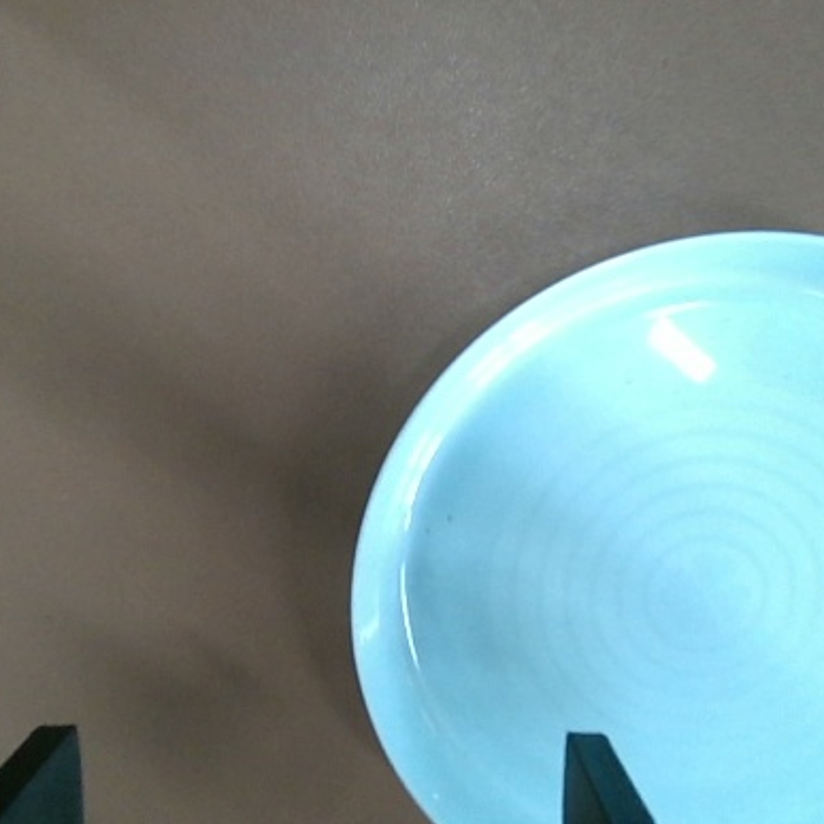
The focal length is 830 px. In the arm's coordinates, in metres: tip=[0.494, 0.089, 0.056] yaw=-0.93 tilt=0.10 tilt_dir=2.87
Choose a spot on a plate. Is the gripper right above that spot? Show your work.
Plate: at (716, 514)
Spot straight below the gripper: (355, 650)
Error right in the image ≈ 0.092 m
Error up in the image ≈ 0.034 m
Image right, in the arm's axes = (cos(yaw), sin(yaw)) = (cos(-0.93), sin(-0.93)) = (0.598, -0.802)
Image up, in the arm's axes = (-sin(yaw), cos(yaw)) = (0.802, 0.598)
Move = error right × image right + error up × image up = 0.092 × (0.598, -0.802) + 0.034 × (0.802, 0.598) = (0.082, -0.053) m
New position = tip + move = (0.494, 0.089) + (0.082, -0.053) = (0.576, 0.036) m
Distance to move = √(0.082² + (-0.053)²) = 0.098 m
Lined up (within 0.02 m)? 0.098 ≥ 0.02, so no
